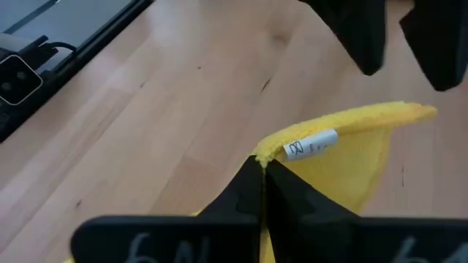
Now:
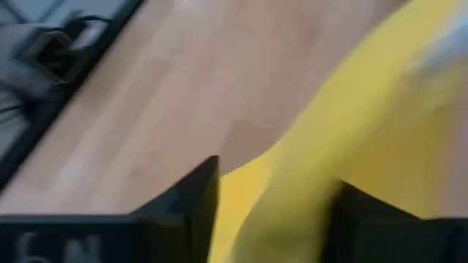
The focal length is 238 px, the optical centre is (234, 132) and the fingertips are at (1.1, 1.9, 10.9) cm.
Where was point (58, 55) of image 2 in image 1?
[19, 77]
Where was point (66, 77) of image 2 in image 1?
[23, 100]
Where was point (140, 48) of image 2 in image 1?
[105, 79]
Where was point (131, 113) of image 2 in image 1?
[83, 143]
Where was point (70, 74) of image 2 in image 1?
[26, 98]
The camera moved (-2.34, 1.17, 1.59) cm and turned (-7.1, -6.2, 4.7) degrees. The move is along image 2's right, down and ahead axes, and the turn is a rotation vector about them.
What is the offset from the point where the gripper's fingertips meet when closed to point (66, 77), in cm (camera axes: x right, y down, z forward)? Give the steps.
In image 1: (23, 100)
Lens distortion: small, but the shift is too small to rely on once the turn is undone
Depth by eye ≈ 26.6 cm
Right of the camera ≈ -19.1 cm
Down from the camera ≈ -6.3 cm
From the fingertips = (right, down, depth) − fingertips = (-19.1, -6.3, 26.6) − (1.1, 1.9, 10.9) = (-20.2, -8.2, 15.7) cm
Between the fingers? no
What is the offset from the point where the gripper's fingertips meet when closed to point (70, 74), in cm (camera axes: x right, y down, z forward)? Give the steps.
In image 1: (26, 98)
Lens distortion: small
With the camera's turn undone = (26, 98) rotated by (7.1, 6.2, -4.7) degrees = (61, 87)
Shift in y = 87 − 74 = 13 px
Pixels from centre = 87 − 132 = -45 px
Depth = (focal length × move down − pixels from centre × move ahead) / shift = (238 × 1.17 − (-45) × 1.59) / 13 = (278.46 − (-71.55)) / 13 = 350.01 / 13 = 26.9 cm
Right of the camera ≈ -18.8 cm
Down from the camera ≈ -6.6 cm
From the fingertips = (right, down, depth) − fingertips = (-18.8, -6.6, 26.9) − (1.1, 1.9, 10.9) = (-19.9, -8.5, 16.0) cm
Between the fingers? no
